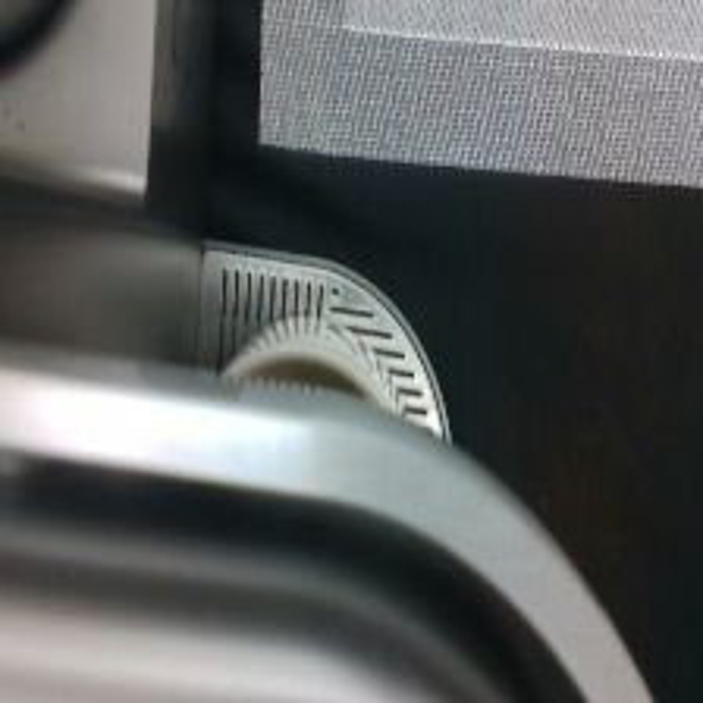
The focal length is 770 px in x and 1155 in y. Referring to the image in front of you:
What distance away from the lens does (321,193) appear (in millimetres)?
388

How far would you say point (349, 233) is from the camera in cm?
38.9

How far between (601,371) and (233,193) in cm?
19.7

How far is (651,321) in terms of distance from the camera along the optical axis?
1.306ft

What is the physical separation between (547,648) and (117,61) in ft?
0.658

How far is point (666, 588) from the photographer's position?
0.405 metres

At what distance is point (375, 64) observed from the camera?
0.387m

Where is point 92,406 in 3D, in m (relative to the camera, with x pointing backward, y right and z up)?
(-0.102, -0.035, -0.005)

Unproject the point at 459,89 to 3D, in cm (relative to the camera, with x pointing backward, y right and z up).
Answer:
(-38.9, 4.9, 8.8)

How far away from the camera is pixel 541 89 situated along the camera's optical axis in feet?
1.283

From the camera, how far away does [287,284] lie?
1.209 ft

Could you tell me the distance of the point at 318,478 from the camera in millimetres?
102

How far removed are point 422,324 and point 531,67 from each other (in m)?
0.102

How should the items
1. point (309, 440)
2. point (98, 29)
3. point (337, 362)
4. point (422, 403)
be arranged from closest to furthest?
point (309, 440), point (98, 29), point (337, 362), point (422, 403)

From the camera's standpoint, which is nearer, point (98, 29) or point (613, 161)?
point (98, 29)

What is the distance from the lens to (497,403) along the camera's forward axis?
397 mm

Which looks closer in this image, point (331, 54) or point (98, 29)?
point (98, 29)

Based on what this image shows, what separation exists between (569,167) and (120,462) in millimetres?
330

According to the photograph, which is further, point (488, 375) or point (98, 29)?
point (488, 375)

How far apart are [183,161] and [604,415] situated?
0.747ft

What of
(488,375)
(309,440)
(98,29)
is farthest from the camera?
(488,375)

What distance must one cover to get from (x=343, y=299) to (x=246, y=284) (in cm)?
4.7

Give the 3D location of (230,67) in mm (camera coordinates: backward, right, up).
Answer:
(-382, -65, 94)
